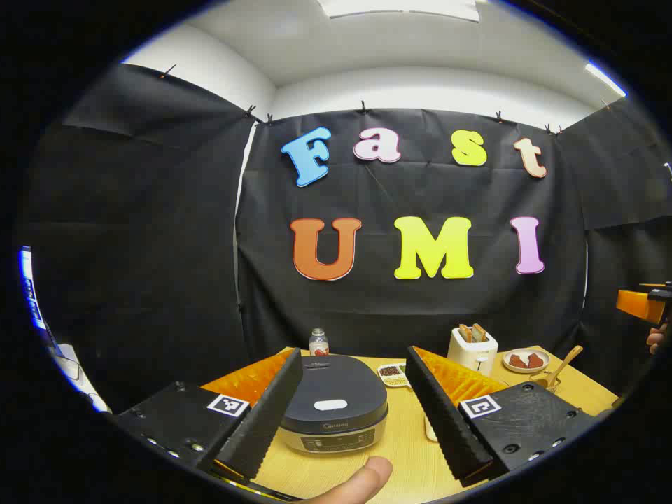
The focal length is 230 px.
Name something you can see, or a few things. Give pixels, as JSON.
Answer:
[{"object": "tabletop", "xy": [407, 448]}, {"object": "wooden spoon", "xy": [567, 360]}]

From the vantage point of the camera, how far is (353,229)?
87.7cm

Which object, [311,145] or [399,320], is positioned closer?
[399,320]

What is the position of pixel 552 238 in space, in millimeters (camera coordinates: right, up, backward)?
(932, 75, -626)

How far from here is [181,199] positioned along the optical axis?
73.4 centimetres

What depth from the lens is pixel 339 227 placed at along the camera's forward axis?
87.9 centimetres

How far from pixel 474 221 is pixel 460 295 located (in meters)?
0.339

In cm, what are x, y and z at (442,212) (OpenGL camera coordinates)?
(40.7, 17.7, -78.5)

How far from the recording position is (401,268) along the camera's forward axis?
79.4cm

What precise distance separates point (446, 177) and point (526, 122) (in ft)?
2.508

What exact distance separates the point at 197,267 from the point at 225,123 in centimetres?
77.6

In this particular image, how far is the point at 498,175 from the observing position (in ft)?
2.405

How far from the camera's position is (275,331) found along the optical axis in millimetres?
952

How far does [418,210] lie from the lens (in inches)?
31.74

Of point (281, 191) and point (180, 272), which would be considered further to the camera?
point (281, 191)

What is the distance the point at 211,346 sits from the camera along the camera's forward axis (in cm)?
80.8

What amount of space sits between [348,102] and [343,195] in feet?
2.183

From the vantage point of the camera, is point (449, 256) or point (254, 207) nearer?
point (449, 256)
